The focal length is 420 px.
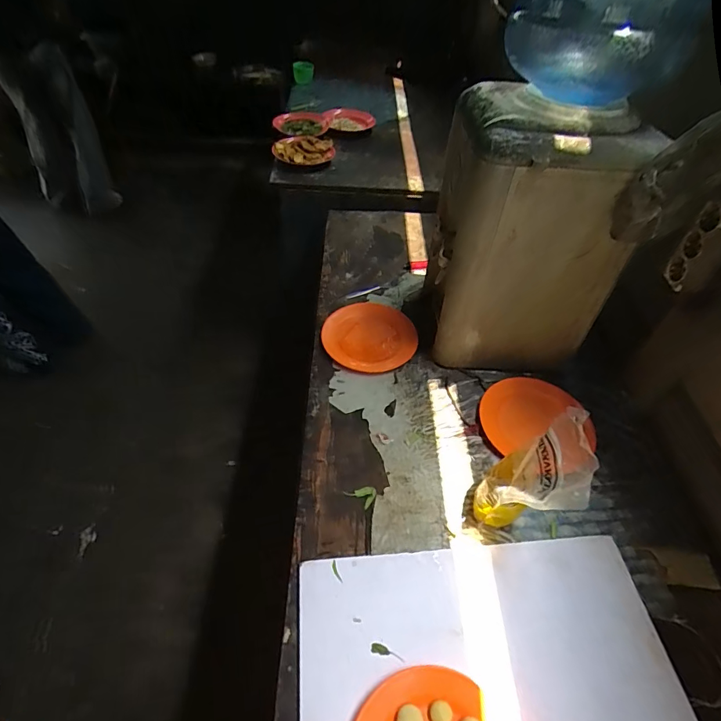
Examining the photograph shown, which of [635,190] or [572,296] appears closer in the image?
[635,190]

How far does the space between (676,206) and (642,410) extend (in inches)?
17.06

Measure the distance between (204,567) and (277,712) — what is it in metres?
0.919

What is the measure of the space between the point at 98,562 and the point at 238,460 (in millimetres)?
511

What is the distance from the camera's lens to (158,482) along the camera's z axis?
4.944ft

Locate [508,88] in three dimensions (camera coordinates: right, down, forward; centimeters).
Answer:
(28.5, -52.2, 81.3)

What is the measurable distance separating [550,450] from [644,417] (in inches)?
16.56

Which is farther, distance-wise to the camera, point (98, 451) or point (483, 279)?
point (98, 451)

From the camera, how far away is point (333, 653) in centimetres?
59.6

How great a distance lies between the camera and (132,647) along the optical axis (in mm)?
1217

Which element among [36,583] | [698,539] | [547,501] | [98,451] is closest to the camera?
[547,501]

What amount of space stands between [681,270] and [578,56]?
417 mm

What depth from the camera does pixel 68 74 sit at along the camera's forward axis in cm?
134.9

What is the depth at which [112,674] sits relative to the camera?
117.3 centimetres

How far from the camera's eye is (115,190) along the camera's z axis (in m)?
1.998

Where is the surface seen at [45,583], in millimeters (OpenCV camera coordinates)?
(-947, 670, 1274)

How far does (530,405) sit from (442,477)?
258 mm

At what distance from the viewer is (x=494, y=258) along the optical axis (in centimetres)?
77.8

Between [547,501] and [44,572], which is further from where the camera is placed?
[44,572]

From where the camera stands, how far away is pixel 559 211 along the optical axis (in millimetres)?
705

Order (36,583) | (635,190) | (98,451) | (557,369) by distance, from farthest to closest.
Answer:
1. (98,451)
2. (36,583)
3. (557,369)
4. (635,190)

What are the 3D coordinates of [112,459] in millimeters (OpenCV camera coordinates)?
(-918, 367, 1571)

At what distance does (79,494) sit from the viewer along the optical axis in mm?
1448
